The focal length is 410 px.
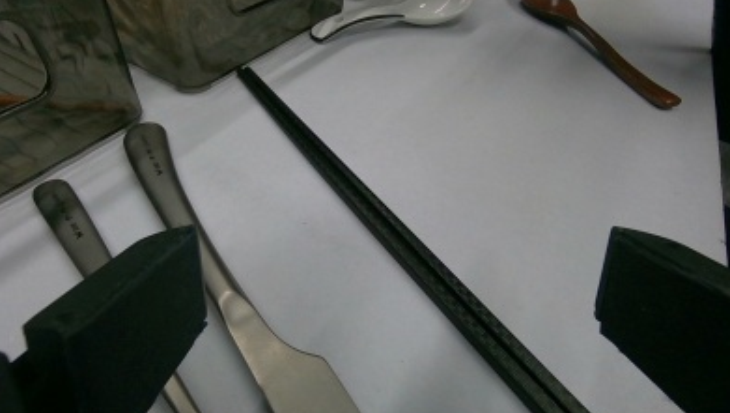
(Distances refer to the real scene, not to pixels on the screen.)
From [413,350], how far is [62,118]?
16.4 cm

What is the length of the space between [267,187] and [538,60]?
0.225m

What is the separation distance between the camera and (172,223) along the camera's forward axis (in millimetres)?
155

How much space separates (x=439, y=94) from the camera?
0.247 meters

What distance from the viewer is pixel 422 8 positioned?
302 mm

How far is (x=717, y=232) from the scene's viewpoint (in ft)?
0.640

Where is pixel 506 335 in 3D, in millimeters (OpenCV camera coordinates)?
(50, 45, 141)

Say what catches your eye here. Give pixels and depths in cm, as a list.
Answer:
- knife [249,333]: 13.1 cm

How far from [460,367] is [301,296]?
0.060m

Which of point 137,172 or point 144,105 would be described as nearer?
point 137,172

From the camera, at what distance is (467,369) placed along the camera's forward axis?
5.30 inches

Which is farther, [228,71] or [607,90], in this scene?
[607,90]

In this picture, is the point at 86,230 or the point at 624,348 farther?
the point at 86,230

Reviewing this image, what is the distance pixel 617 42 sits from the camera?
0.332 m

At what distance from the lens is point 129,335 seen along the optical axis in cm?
6.1

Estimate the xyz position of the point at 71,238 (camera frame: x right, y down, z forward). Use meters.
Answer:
(-0.107, 0.012, 0.146)

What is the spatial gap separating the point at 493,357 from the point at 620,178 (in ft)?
0.452

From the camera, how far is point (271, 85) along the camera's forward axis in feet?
0.759
